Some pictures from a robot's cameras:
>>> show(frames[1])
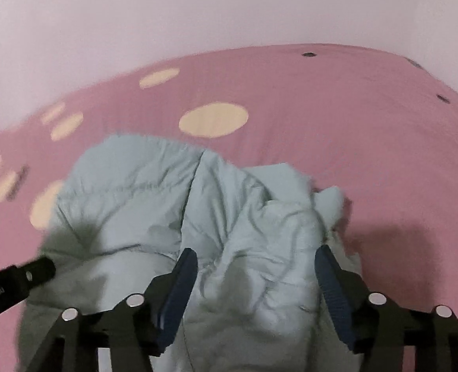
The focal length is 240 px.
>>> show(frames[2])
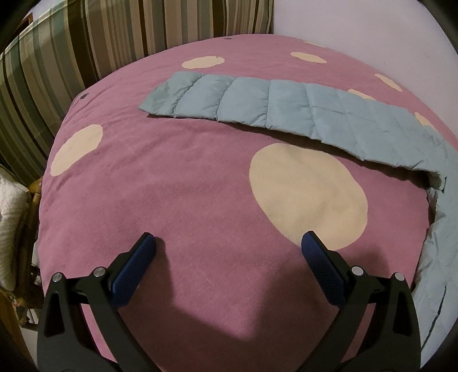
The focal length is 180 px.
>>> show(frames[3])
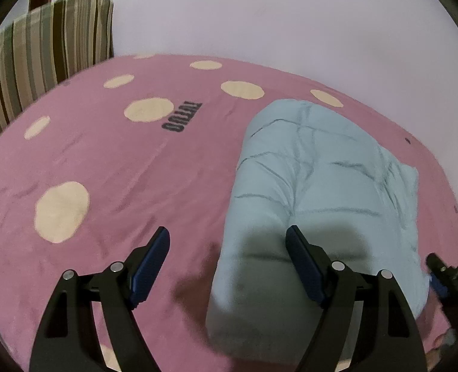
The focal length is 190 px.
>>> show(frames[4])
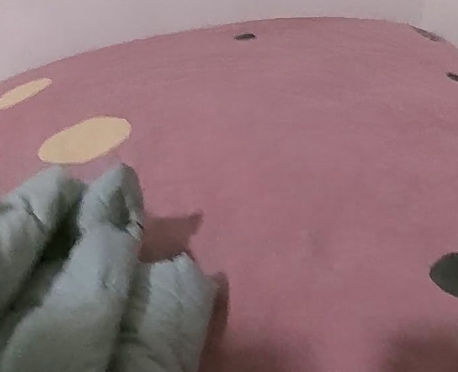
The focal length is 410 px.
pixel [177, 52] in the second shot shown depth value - 17 inches
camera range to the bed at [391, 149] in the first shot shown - 10 inches
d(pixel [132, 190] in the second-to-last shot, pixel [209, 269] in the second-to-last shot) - 5 inches
